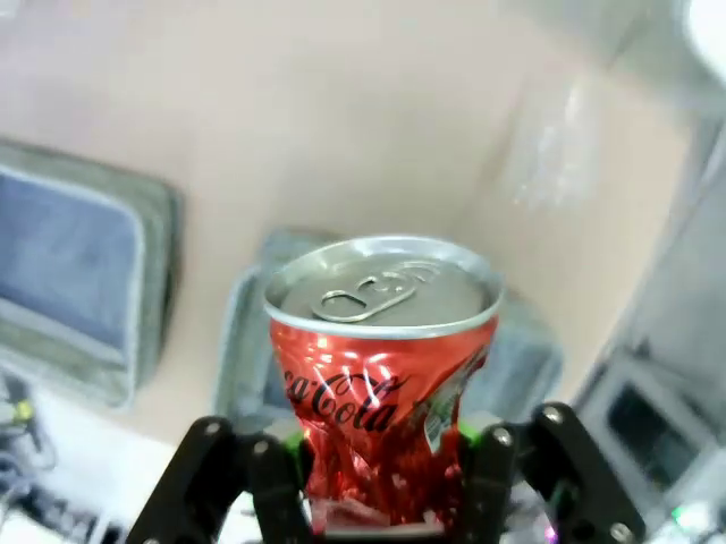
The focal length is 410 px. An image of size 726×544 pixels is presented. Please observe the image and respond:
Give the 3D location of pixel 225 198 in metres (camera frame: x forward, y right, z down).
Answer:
(0.350, -0.119, -0.074)

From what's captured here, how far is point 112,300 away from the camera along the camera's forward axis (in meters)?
0.375

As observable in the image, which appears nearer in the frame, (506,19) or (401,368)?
(401,368)

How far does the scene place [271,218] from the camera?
358 mm

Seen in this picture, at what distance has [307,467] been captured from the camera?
112 mm

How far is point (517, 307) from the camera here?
1.199 ft

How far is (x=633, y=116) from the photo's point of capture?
0.330 m

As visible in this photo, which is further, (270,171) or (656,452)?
(656,452)

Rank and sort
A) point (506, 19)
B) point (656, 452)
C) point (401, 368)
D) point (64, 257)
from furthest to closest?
1. point (656, 452)
2. point (64, 257)
3. point (506, 19)
4. point (401, 368)

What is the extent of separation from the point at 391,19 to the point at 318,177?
154 millimetres

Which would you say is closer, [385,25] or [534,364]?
[385,25]

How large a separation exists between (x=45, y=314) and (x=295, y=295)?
1.394 ft

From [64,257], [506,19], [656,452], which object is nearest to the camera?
[506,19]

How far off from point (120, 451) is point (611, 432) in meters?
1.542

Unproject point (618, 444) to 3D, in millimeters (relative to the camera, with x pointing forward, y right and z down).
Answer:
(1195, 925, 583)

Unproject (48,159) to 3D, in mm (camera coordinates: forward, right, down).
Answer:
(297, -291, -115)

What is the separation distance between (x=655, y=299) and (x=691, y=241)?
293mm

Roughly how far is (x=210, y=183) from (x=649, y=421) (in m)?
1.670

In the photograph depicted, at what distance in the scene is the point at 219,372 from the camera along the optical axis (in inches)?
12.26

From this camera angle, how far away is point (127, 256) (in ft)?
1.176

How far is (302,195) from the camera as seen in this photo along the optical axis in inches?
13.87

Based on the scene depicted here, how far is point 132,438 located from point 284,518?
0.712 metres

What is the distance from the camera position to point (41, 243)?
0.350 meters
